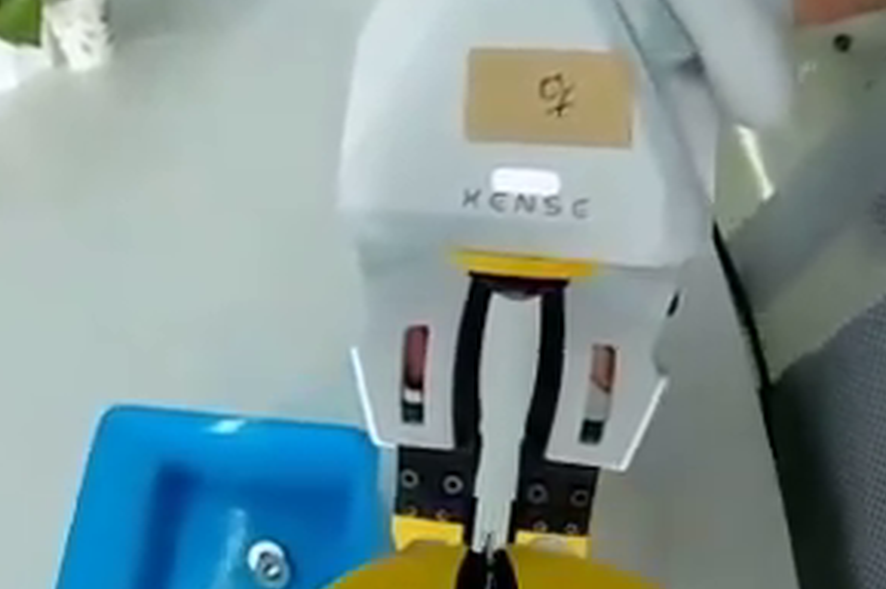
Based on the photo, the length of the tan sticker at (534, 96) is estimated at 2.5cm.
The distance between the lens and the tan sticker at (534, 96) is 9.4cm.
